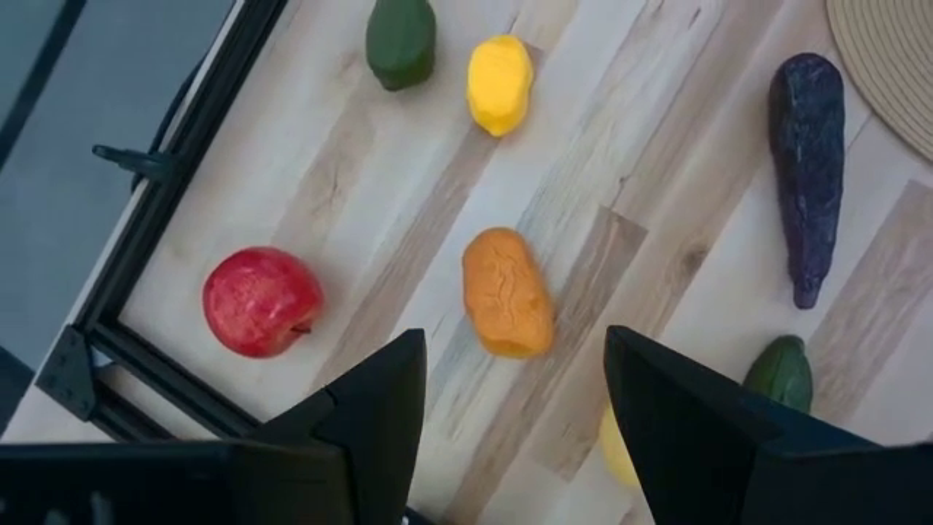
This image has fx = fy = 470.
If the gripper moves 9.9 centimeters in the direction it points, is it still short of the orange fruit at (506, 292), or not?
Yes
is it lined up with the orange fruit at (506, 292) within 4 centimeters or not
No
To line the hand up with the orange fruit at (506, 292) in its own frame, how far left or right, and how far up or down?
1.3 centimeters to the right; 6.7 centimeters down
